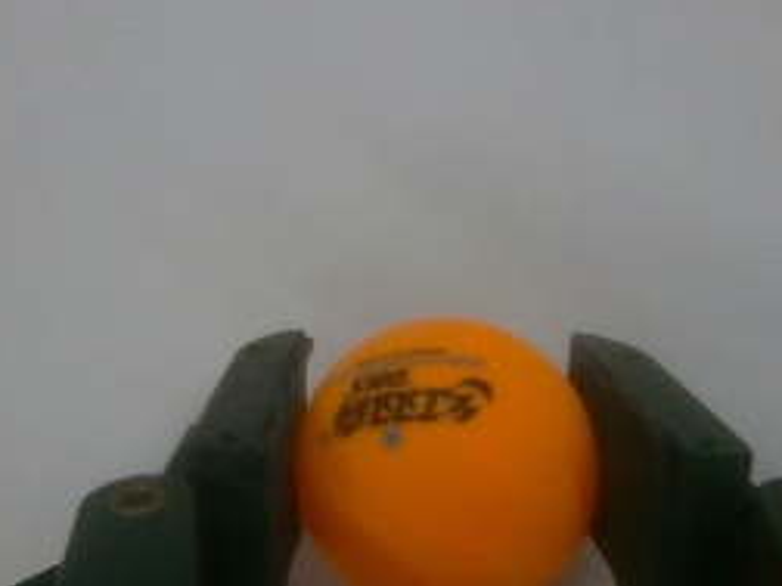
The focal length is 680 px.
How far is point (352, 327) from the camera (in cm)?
13.1
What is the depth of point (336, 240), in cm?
14.1
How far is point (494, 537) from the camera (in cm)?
6.9
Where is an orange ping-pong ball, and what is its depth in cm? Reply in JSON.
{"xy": [439, 466], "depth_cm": 6.8}
